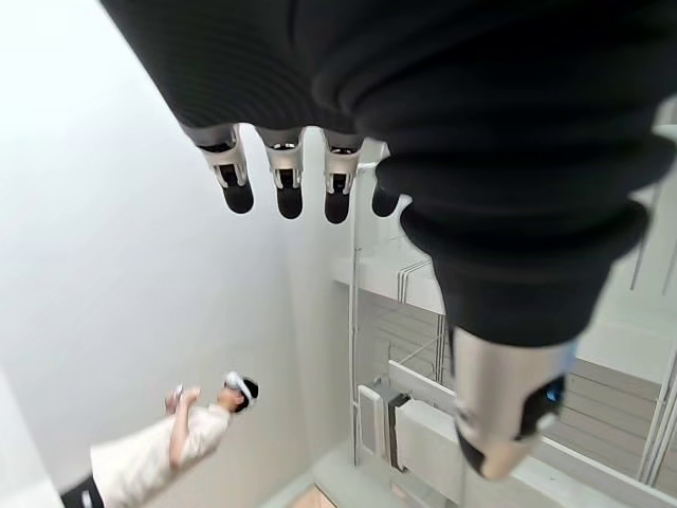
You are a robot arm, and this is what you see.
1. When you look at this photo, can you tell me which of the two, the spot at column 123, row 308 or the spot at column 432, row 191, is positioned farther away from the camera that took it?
spot at column 123, row 308
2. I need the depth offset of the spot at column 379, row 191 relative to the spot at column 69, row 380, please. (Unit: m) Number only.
-1.298
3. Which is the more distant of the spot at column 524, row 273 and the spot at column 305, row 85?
spot at column 305, row 85
